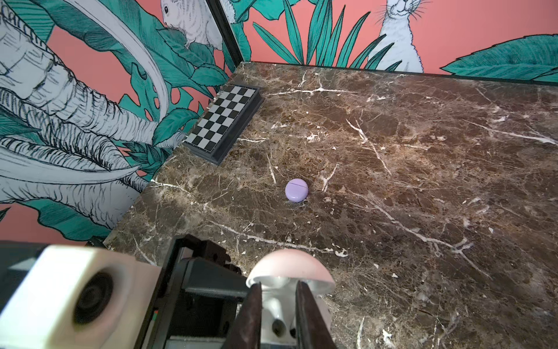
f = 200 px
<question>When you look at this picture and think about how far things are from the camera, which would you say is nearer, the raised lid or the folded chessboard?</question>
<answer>The raised lid.</answer>
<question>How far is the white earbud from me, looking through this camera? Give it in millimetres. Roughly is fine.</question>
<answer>102 mm.</answer>
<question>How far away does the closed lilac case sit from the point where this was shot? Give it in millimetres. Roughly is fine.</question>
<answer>411 mm.</answer>
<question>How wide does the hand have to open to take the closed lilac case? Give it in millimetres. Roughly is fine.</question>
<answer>49 mm.</answer>
